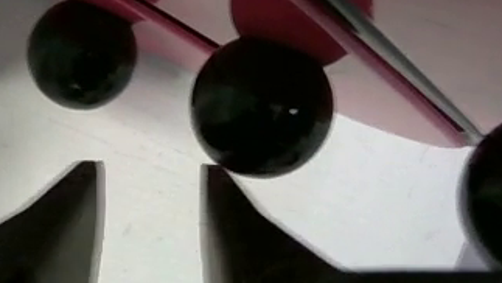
the black knob at (263, 108) aperture needed (inches): 1.2
depth reading for the black knob at (263, 108) (inches): 4.7
